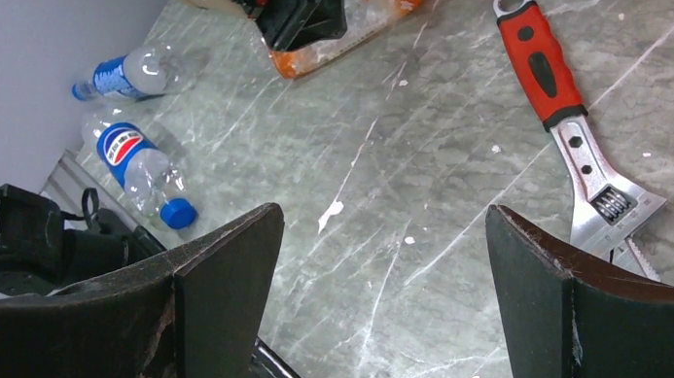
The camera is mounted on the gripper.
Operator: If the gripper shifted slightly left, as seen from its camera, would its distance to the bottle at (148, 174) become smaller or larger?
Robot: Smaller.
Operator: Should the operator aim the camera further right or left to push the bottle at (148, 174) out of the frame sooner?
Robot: Right.
